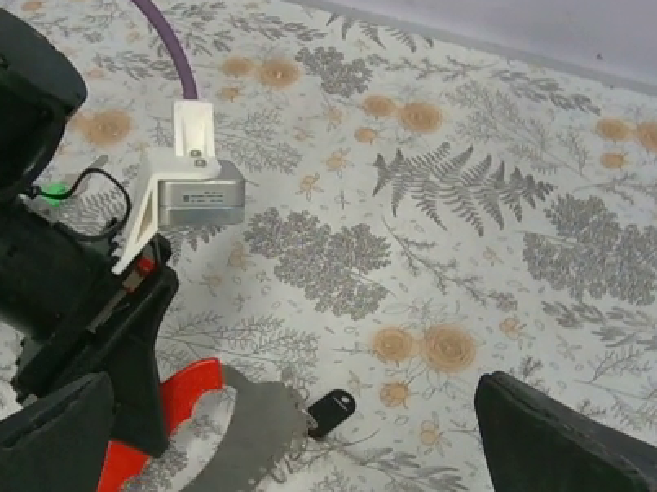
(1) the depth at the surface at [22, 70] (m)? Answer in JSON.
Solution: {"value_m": 0.248}
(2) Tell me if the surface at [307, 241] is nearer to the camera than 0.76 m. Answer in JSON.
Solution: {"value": true}
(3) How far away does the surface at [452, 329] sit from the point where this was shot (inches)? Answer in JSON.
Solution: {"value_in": 18.9}
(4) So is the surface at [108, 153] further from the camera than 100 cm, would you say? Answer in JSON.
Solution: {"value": false}
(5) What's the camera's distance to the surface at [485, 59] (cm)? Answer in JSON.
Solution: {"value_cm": 65.9}
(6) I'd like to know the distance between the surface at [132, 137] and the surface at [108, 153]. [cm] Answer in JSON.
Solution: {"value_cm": 2.8}
